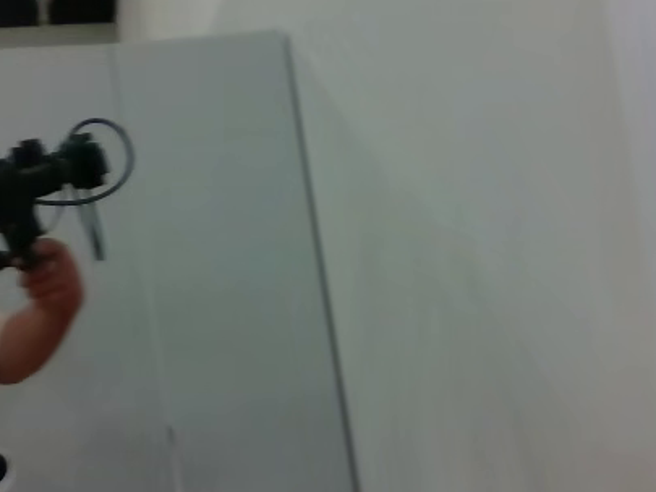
- the spot at (201,478) depth: 5.6 ft.
- the spot at (613,195) depth: 3.4 ft.
- the spot at (219,94) depth: 5.9 ft.
- the spot at (598,86) depth: 3.4 ft.
